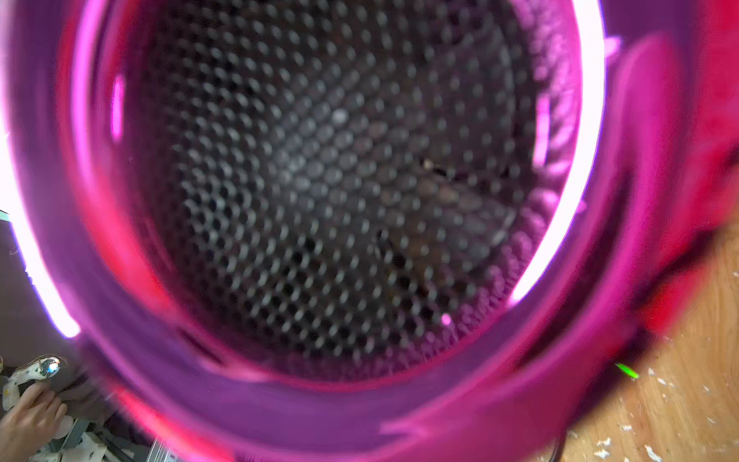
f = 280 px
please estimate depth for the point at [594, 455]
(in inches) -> Around 10.6 inches.
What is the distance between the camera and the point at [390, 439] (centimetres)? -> The point at [390, 439] sits about 6.5 centimetres away.
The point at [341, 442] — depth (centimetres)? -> 6.5 centimetres.
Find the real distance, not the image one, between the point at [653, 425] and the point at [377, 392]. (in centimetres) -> About 32.1 centimetres, straight-line.
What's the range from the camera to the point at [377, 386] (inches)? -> Approximately 2.7 inches.
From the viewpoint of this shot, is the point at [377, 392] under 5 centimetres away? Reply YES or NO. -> NO
